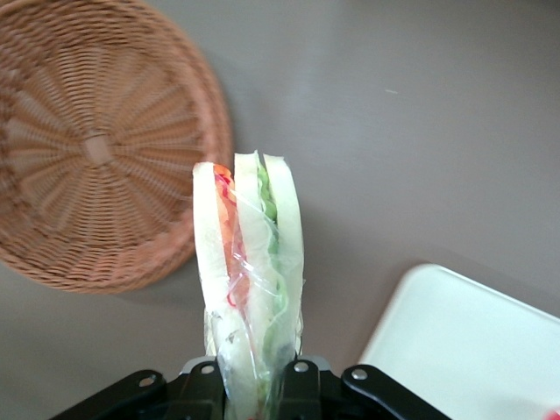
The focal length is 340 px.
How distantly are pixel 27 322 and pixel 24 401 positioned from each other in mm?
105

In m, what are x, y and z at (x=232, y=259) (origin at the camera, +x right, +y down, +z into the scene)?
(-0.018, 0.018, 0.126)

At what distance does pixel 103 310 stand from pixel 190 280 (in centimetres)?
11.5

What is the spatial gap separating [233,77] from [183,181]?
0.123m

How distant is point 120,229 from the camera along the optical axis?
378 millimetres

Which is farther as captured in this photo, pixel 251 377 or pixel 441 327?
pixel 441 327

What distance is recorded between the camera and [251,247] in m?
0.126

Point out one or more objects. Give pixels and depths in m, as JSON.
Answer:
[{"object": "sandwich", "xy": [250, 289], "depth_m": 0.121}]

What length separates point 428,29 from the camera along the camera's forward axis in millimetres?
348

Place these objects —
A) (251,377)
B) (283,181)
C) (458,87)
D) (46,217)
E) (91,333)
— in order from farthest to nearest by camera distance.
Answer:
(91,333) → (46,217) → (458,87) → (283,181) → (251,377)

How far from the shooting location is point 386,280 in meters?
0.384

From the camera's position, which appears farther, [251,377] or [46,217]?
[46,217]

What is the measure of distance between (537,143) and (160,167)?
403 mm

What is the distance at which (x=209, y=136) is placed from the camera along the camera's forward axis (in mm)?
332

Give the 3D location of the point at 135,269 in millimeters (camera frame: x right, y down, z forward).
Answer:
(-149, 61, 348)

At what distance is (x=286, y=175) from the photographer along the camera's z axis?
0.147m

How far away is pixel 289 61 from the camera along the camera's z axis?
1.175ft

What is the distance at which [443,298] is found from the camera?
38.0 centimetres
